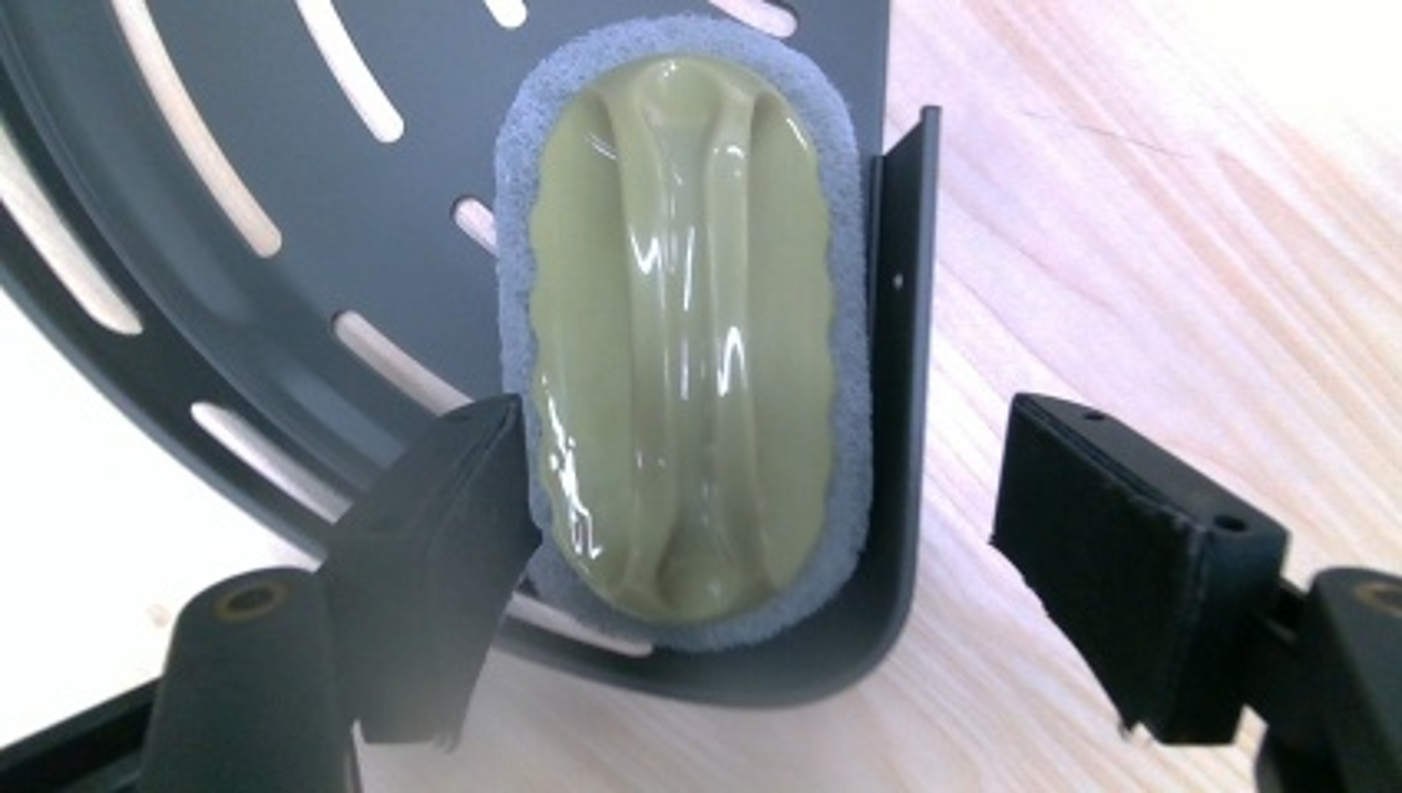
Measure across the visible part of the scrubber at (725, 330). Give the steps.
Real size ≈ 7.7 cm
Edges: (500, 339), (864, 326)
Size in the image = √((864 − 500)² + (339 − 326)²) = 364 px
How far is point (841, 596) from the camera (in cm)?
15.9
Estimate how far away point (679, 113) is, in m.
0.13
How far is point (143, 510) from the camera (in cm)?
17.7
